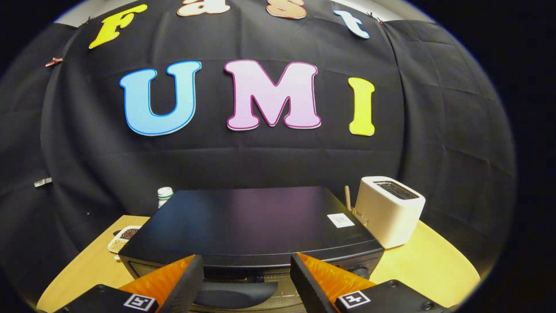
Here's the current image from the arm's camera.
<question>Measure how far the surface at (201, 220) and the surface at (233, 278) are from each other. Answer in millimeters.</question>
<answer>112 mm</answer>
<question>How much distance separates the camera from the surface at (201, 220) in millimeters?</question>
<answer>228 mm</answer>
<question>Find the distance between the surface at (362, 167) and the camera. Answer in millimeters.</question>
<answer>834 mm</answer>
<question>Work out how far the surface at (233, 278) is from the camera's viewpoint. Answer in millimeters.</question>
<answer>144 mm</answer>
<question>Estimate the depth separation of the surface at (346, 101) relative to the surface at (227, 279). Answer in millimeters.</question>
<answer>619 mm</answer>
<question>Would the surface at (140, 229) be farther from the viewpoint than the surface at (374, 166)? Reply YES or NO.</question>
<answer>NO</answer>
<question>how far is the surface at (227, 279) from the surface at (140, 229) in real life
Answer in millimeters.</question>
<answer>147 mm</answer>
